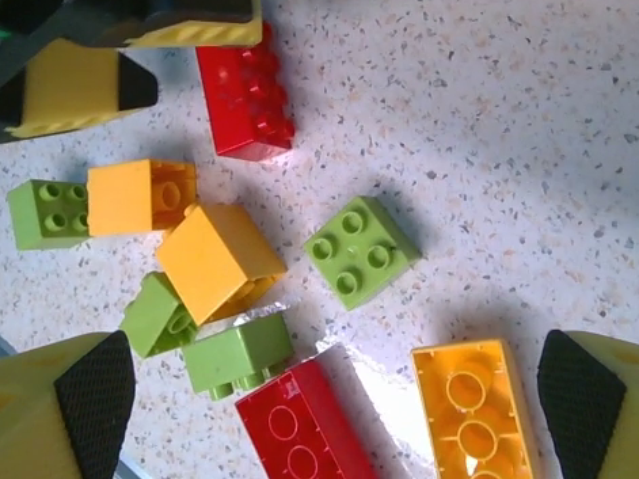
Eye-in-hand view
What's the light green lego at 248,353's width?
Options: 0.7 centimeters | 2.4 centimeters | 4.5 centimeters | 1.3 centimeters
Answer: 2.4 centimeters
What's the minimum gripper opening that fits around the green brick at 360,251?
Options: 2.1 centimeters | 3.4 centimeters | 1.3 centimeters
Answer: 3.4 centimeters
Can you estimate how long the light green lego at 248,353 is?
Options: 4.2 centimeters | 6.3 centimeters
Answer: 4.2 centimeters
